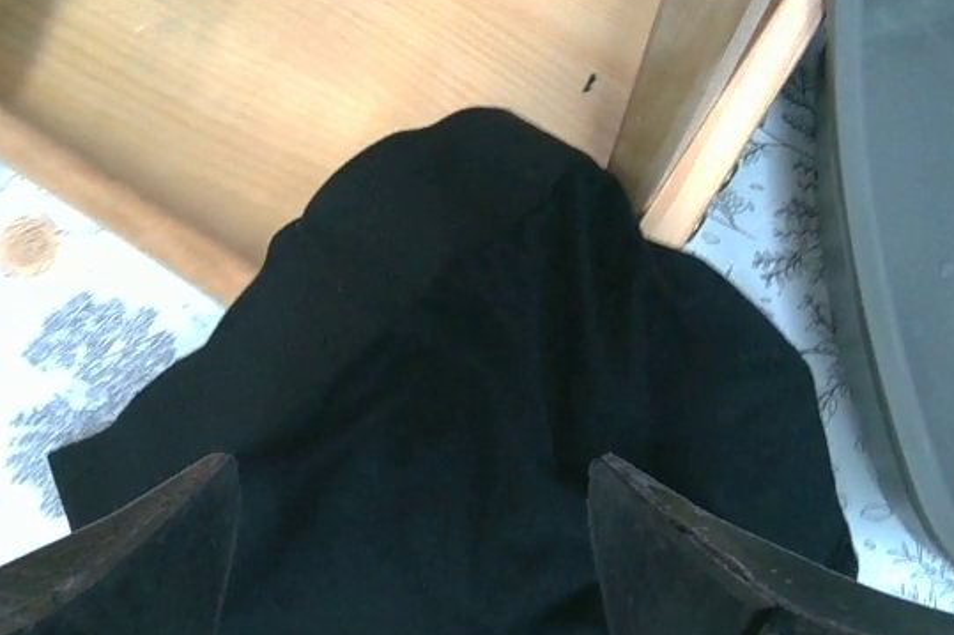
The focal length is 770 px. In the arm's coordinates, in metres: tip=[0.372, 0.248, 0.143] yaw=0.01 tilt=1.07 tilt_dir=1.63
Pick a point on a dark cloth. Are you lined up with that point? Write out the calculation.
Dark cloth: pixel (462, 344)
Going straight down, the gripper lands at: (446, 492)
Offset right in the image ≈ 0.006 m
Offset up in the image ≈ 0.045 m
Image right, in the arm's axes = (cos(yaw), sin(yaw)) = (cos(0.01), sin(0.01)) = (1.000, 0.010)
Image up, in the arm's axes = (-sin(yaw), cos(yaw)) = (-0.010, 1.000)
Move = offset right × image right + offset up × image up = 0.006 × (1.000, 0.010) + 0.045 × (-0.010, 1.000) = (0.006, 0.045) m
New position = tip + move = (0.372, 0.248) + (0.006, 0.045) = (0.378, 0.293) m
Length of the move = √(0.006² + 0.045²) = 0.045 m
Lined up (within 0.02 m)? 0.045 ≥ 0.02, so no
